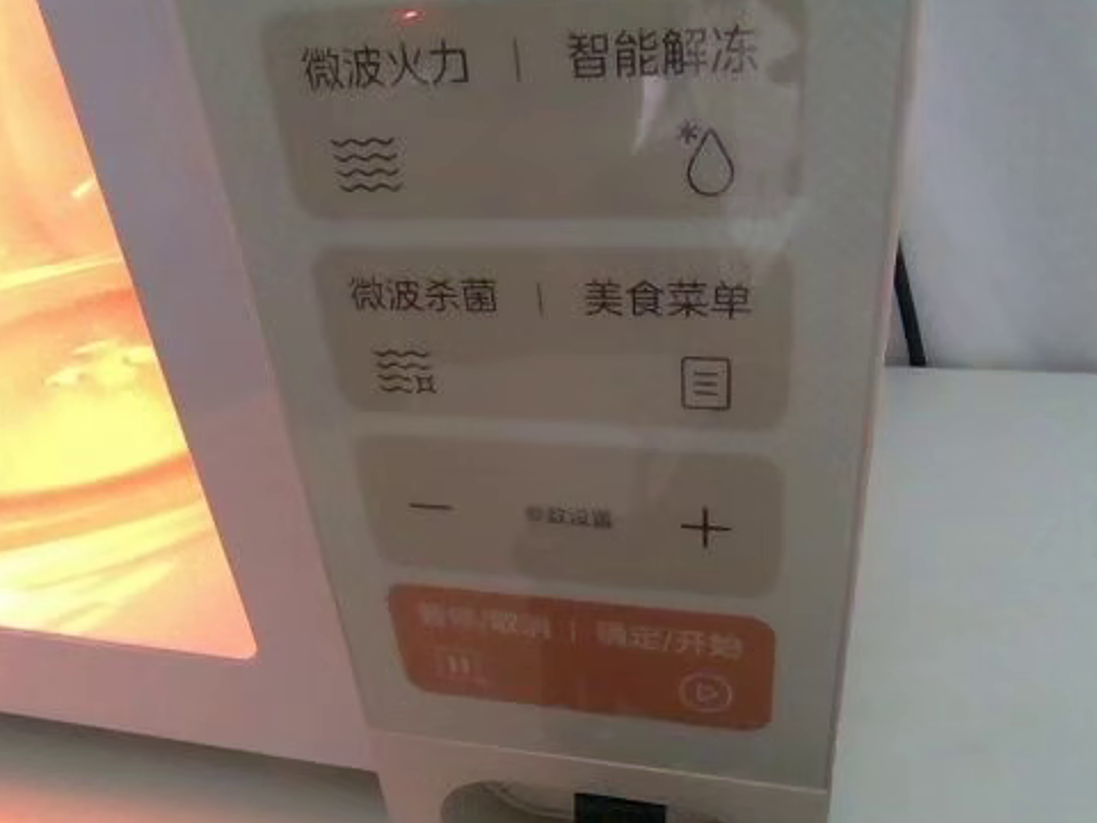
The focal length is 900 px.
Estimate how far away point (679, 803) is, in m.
0.157
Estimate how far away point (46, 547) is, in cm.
25.8
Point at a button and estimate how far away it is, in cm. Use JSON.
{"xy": [494, 810], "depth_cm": 16.7}
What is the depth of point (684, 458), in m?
0.115
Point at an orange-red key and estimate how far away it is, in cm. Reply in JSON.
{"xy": [579, 661], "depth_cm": 13.8}
